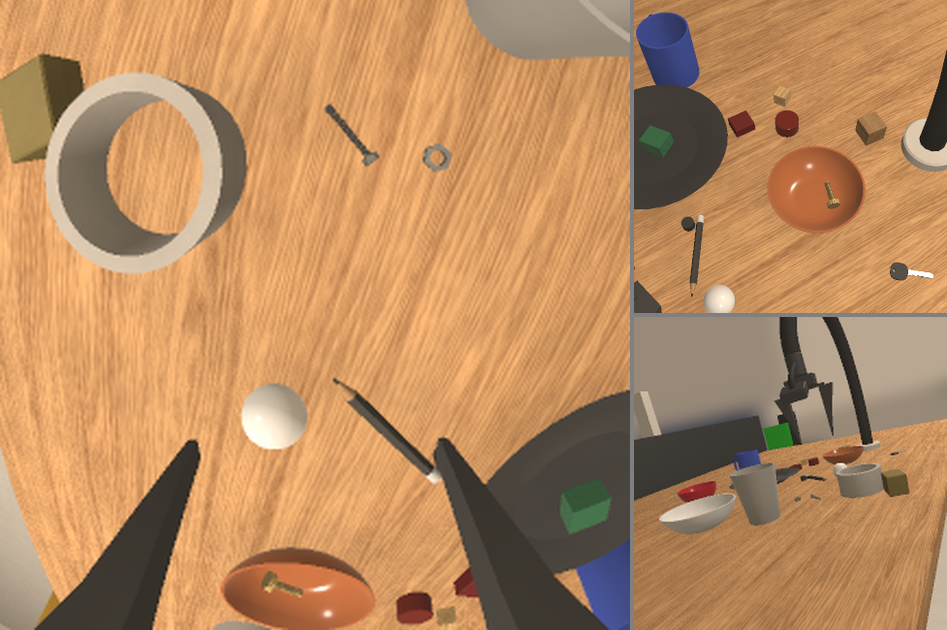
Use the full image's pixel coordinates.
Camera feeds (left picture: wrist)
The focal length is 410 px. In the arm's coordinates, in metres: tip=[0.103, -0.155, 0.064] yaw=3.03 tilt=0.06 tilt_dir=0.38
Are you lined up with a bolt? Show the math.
Bolt: pixel (351, 136)
Where the gripper would land: (328, 309)
Error right in the picture ≈ 0.011 m
Error up in the picture ≈ 0.096 m
Picture right, in the arm's axes = (cos(yaw), sin(yaw)) = (cos(3.03), sin(3.03)) = (-0.994, 0.111)
Picture up, in the arm's axes = (-sin(yaw), cos(yaw)) = (-0.111, -0.994)
Move = error right × picture right + error up × picture up = 0.011 × (-0.994, 0.111) + 0.096 × (-0.111, -0.994) = (-0.022, -0.094) m
Goal = tip + move = (0.103, -0.155) + (-0.022, -0.094) = (0.081, -0.249) m
Length of the move = √((-0.022)² + (-0.094)²) = 0.097 m
Lined up (within 0.02 m)? 0.097 ≥ 0.02, so no
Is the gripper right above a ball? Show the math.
Ball: pixel (273, 417)
Where the gripper would land: (328, 309)
Error right in the picture ≈ -0.030 m
Error up in the picture ≈ -0.050 m
Picture right, in the arm's axes = (cos(yaw), sin(yaw)) = (cos(3.03), sin(3.03)) = (-0.994, 0.111)
Picture up, in the arm's axes = (-sin(yaw), cos(yaw)) = (-0.111, -0.994)
Move = error right × picture right + error up × picture up = -0.030 × (-0.994, 0.111) + (-0.050) × (-0.111, -0.994) = (0.035, 0.046) m
Goal = tip + move = (0.103, -0.155) + (0.035, 0.046) = (0.138, -0.109) m
Length of the move = √(0.035² + 0.046²) = 0.058 m
Lined up (within 0.02 m)? 0.058 ≥ 0.02, so no
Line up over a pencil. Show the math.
Pencil: pixel (389, 432)
Where the gripper would land: (328, 309)
Error right in the picture ≈ 0.039 m
Error up in the picture ≈ -0.080 m
Picture right, in the arm's axes = (cos(yaw), sin(yaw)) = (cos(3.03), sin(3.03)) = (-0.994, 0.111)
Picture up, in the arm's axes = (-sin(yaw), cos(yaw)) = (-0.111, -0.994)
Move = error right × picture right + error up × picture up = 0.039 × (-0.994, 0.111) + (-0.080) × (-0.111, -0.994) = (-0.030, 0.084) m
Goal = tip + move = (0.103, -0.155) + (-0.030, 0.084) = (0.073, -0.071) m
Length of the move = √((-0.030)² + 0.084²) = 0.089 m
Lined up already (within 0.02 m)? 0.089 ≥ 0.02, so no
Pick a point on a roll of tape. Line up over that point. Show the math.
Roll of tape: pixel (90, 186)
Where the gripper would land: (328, 309)
Error right in the picture ≈ -0.127 m
Error up in the picture ≈ 0.080 m
Picture right, in the arm's axes = (cos(yaw), sin(yaw)) = (cos(3.03), sin(3.03)) = (-0.994, 0.111)
Picture up, in the arm's axes = (-sin(yaw), cos(yaw)) = (-0.111, -0.994)
Move = error right × picture right + error up × picture up = -0.127 × (-0.994, 0.111) + 0.080 × (-0.111, -0.994) = (0.117, -0.094) m
Goal = tip + move = (0.103, -0.155) + (0.117, -0.094) = (0.220, -0.249) m
Length of the move = √(0.117² + (-0.094)²) = 0.150 m
Lined up already (within 0.02 m)? 0.150 ≥ 0.02, so no
